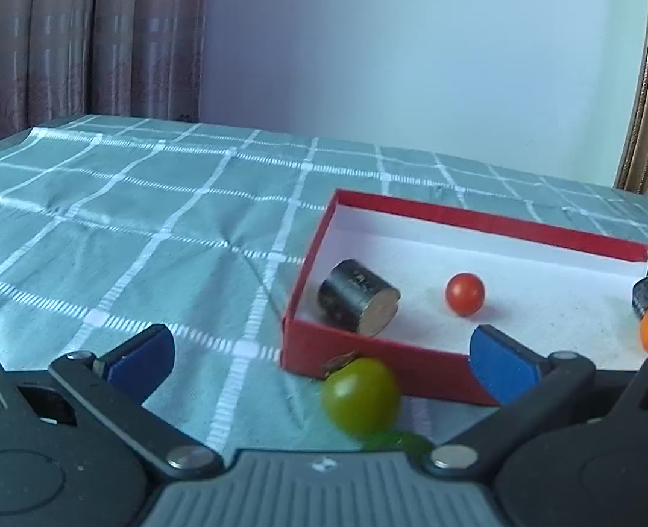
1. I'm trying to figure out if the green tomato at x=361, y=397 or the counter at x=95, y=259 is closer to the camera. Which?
The green tomato.
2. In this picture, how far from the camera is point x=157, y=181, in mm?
Around 416 mm.
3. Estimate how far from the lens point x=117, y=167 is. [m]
Around 0.433 m.
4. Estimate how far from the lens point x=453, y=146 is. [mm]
Around 1123 mm.
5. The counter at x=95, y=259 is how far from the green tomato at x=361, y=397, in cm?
Around 20.6 cm.
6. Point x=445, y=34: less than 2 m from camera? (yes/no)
Yes.
